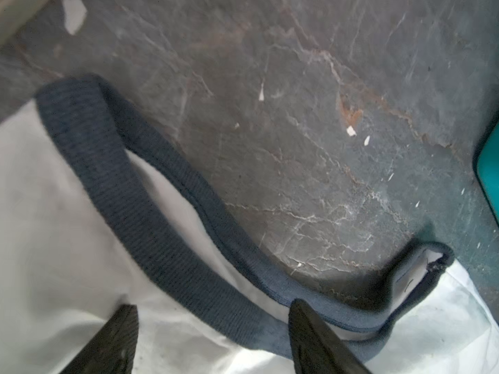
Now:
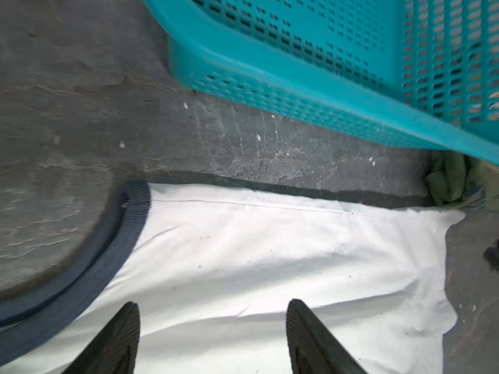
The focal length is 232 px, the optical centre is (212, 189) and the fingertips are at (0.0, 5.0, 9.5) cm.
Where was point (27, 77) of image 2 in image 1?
[407, 107]
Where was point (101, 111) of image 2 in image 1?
[424, 166]
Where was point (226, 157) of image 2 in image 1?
[456, 252]
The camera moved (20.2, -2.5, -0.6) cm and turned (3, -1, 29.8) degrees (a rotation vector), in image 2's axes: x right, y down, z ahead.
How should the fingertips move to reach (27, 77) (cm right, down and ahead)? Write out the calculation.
Same point in image 1: (407, 107)
Lens distortion: small
With the camera's turn undone = (407, 107) rotated by (-3, 1, -29.8) degrees = (345, 34)
Disparity in x = 345 - 27 = 318 px
Pixels from centre = 345 - 212 = 133 px
Depth = (focal length × move right - pixels from centre × move ahead) / disparity = (232 × 20.2 - 133 × (-0.6)) / 318 = (4686.4 - (-79.8)) / 318 = 4766.2 / 318 = 15.0 cm
Right of the camera ≈ -12.0 cm
Down from the camera ≈ -6.8 cm
From the fingertips = (right, down, depth) - fingertips = (-12.0, -6.8, 15.0) - (0.0, 5.0, 9.5) = (-12.0, -11.8, 5.5) cm
Between the fingers? no
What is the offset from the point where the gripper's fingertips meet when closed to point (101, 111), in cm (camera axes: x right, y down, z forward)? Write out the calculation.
Same point in image 1: (424, 166)
Lens distortion: small
With the camera's turn undone = (424, 166) rotated by (-3, 1, -29.8) degrees = (391, 74)
Disparity in x = 391 - 101 = 290 px
Pixels from centre = 391 - 212 = 179 px
Depth = (focal length × move right - pixels from centre × move ahead) / disparity = (232 × 20.2 - 179 × (-0.6)) / 290 = (4686.4 - (-107.4)) / 290 = 4793.8 / 290 = 16.5 cm
Right of the camera ≈ -8.0 cm
Down from the camera ≈ -5.3 cm
From the fingertips = (right, down, depth) - fingertips = (-8.0, -5.3, 16.5) - (0.0, 5.0, 9.5) = (-8.0, -10.3, 7.0) cm
Between the fingers? no
